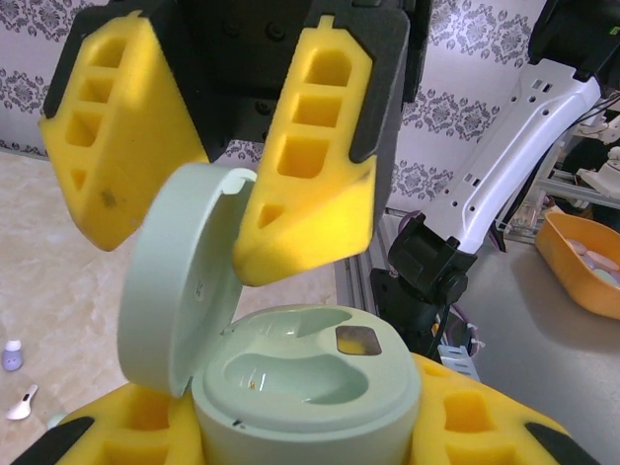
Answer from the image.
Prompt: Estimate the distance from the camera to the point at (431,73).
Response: approximately 25.1 inches

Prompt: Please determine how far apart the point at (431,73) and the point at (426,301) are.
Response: approximately 15.4 inches

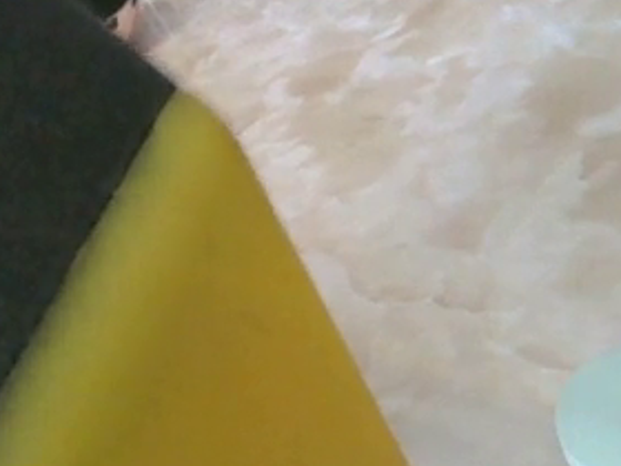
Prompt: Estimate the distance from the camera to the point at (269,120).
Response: approximately 16.5 inches

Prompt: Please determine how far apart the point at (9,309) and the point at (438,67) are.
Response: approximately 14.0 inches

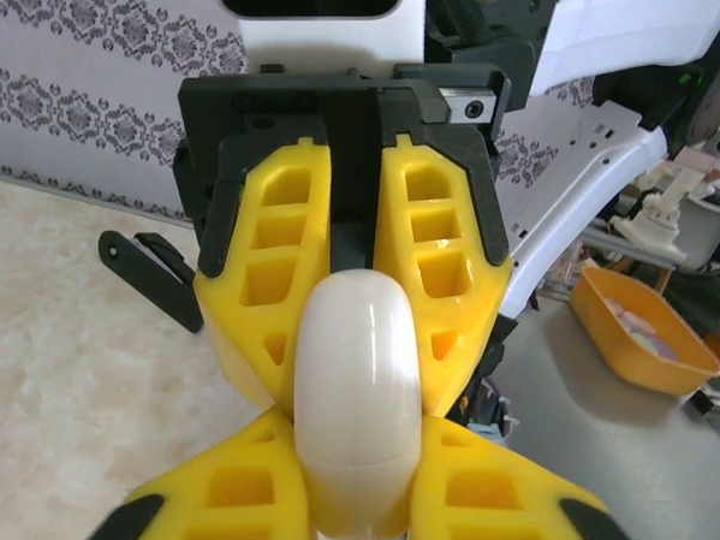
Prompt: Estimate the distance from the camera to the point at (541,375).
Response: approximately 25.0 inches

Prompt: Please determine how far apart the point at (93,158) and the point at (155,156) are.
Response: approximately 3.4 inches

